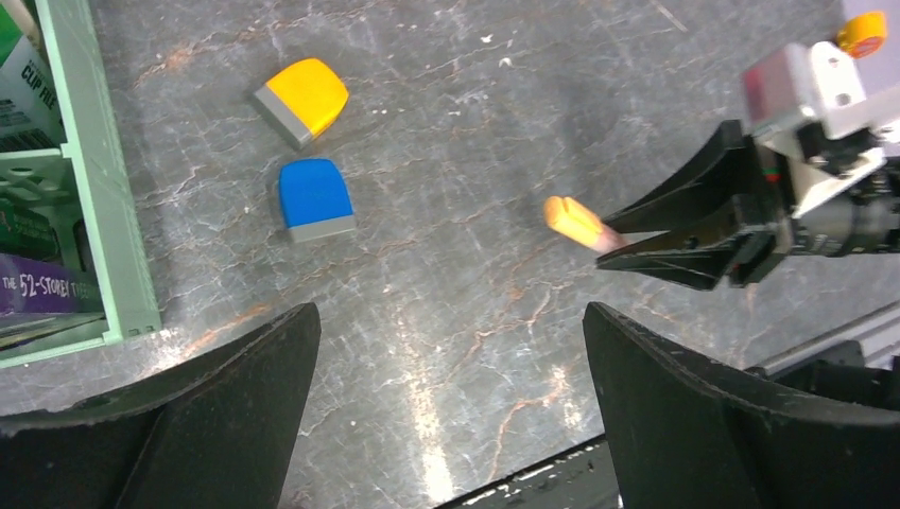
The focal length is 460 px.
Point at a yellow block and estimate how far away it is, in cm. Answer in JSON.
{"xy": [864, 34], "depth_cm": 58.2}
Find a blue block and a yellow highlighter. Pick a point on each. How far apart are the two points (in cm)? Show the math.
Blue block: at (316, 207), depth ≈ 29.3 cm
Yellow highlighter: at (305, 94), depth ≈ 29.7 cm
Difference in the image plane ≈ 7.5 cm
Depth difference = 29.7 − 29.3 = 0.4 cm
Distance = √(difference in the image plane² + depth difference²) = √(7.5² + 0.4²) = 7.5 cm
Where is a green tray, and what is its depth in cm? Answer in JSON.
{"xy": [61, 186], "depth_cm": 22.4}
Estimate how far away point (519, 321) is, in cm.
37.1
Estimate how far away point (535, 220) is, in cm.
38.8
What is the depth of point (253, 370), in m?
0.10
